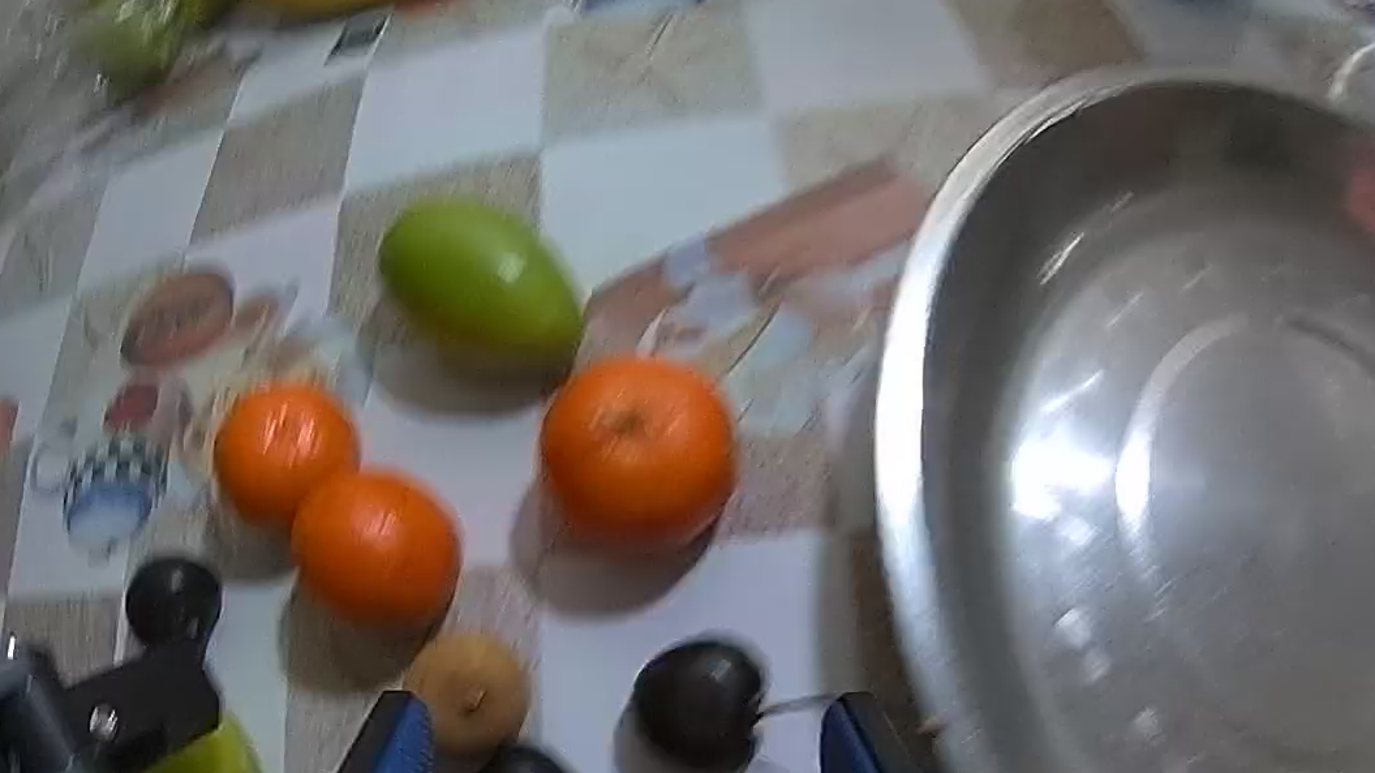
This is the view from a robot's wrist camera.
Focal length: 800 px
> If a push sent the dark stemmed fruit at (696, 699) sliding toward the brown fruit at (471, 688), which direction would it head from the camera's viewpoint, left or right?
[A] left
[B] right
A
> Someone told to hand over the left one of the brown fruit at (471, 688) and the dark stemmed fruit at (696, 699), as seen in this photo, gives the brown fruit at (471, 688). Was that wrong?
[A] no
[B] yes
A
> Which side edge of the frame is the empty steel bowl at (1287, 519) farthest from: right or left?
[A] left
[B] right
A
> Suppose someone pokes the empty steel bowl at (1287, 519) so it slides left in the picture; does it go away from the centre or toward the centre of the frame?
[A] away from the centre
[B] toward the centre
B
